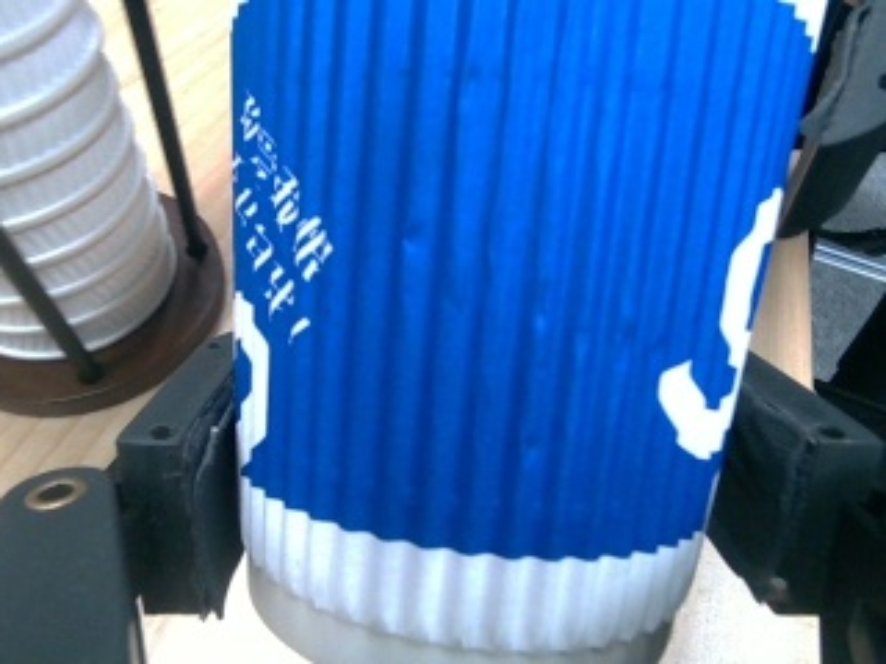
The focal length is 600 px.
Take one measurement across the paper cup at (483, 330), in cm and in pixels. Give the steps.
True size ≈ 5.2 cm
Endpoints: (236, 330), (746, 330)
Size in pixels = 746 − 236 = 510 px
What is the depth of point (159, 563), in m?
0.069
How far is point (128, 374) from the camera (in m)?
0.207
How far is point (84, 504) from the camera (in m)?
0.062
